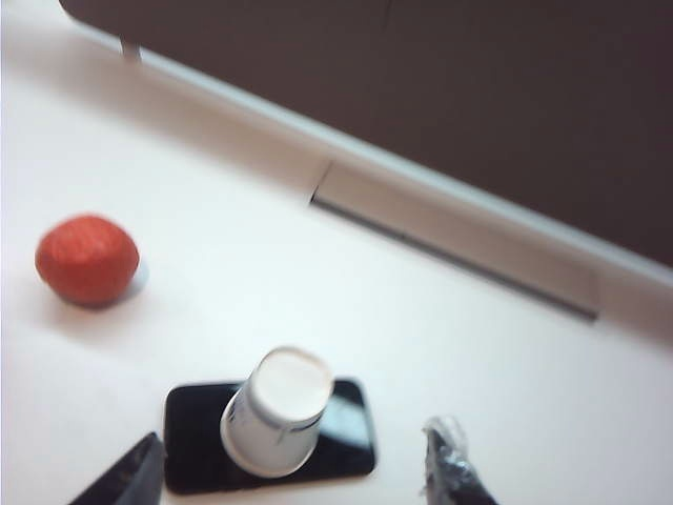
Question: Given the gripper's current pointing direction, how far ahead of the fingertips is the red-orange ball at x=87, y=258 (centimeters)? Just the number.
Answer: 24.7

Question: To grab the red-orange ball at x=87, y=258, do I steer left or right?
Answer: left

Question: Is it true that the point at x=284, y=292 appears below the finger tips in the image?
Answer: no

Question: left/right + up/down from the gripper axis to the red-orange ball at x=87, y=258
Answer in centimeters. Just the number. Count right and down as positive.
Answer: -19.3, 11.7

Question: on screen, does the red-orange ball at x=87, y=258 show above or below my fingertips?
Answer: above

